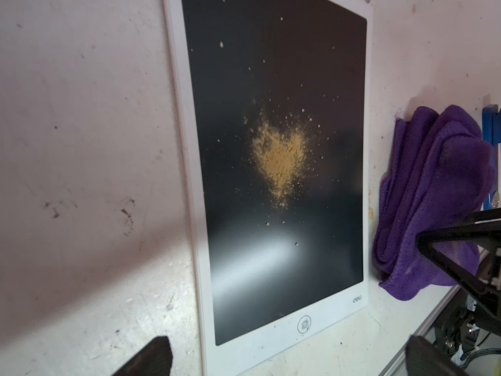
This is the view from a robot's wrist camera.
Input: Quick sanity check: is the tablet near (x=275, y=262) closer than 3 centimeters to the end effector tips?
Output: no
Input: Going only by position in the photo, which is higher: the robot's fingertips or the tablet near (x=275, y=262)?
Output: the tablet near (x=275, y=262)
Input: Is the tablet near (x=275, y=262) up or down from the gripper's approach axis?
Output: down
